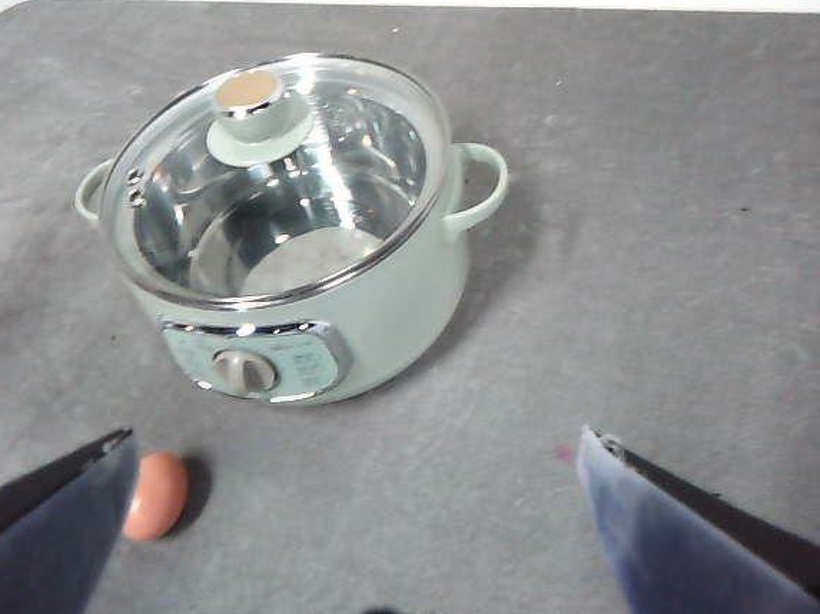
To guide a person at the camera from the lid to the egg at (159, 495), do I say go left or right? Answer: left
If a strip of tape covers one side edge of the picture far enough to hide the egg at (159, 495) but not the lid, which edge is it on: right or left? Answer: left
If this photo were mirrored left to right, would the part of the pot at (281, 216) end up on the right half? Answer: yes
